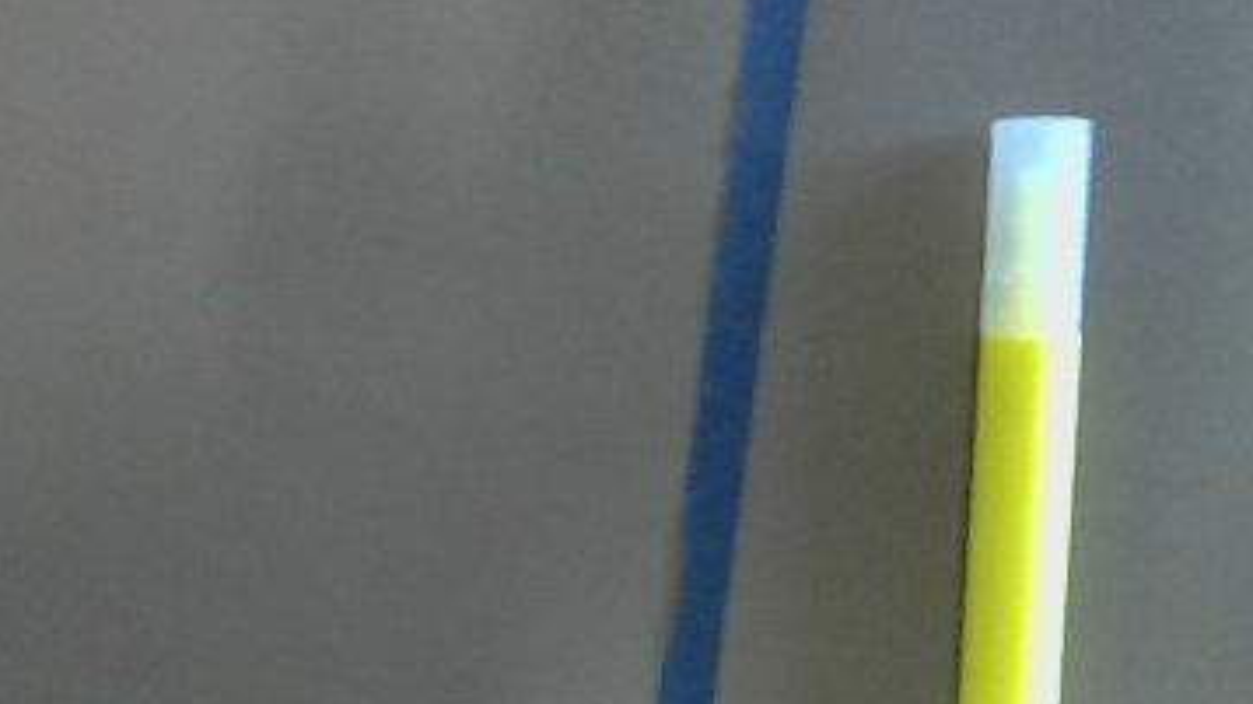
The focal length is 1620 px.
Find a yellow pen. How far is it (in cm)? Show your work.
Location: (1037, 173)
Edges: (972, 517), (1070, 522)
Apparent size = sqrt((1070 - 972)^2 + (522 - 517)^2) = 98 px
Physical size: about 1.6 cm
Distance = focal length * physical size / apparent size = 1620 * 1.6 / 98 = 26.4 cm
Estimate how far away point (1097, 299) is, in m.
0.27
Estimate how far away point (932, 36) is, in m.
0.27
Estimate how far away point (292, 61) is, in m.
0.28
